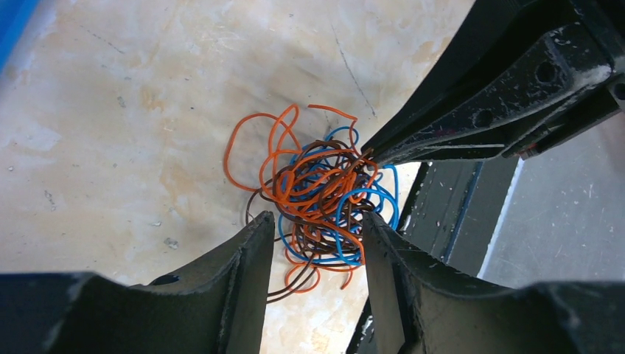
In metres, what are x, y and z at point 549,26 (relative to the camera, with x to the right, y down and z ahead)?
(0.087, -0.056, 0.118)

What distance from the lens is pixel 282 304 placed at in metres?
0.23

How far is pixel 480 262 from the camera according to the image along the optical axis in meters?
0.33

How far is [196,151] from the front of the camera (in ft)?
0.64

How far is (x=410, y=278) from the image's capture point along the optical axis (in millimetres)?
73

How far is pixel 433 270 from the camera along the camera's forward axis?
3.14 inches

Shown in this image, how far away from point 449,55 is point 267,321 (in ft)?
0.67

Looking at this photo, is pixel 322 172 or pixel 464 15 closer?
pixel 322 172

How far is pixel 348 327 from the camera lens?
0.26m

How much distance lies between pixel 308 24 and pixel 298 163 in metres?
0.10

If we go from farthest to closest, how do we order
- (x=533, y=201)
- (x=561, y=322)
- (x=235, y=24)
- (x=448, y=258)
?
(x=533, y=201)
(x=448, y=258)
(x=235, y=24)
(x=561, y=322)

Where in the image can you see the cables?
[317, 196]

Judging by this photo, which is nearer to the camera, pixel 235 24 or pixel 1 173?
pixel 1 173

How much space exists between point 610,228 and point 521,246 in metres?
0.21

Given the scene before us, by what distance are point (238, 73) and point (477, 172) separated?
0.795 ft

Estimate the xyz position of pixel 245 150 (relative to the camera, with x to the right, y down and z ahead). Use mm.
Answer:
(-47, -18, 207)

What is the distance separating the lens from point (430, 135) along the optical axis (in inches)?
6.45

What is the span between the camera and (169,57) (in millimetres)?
181
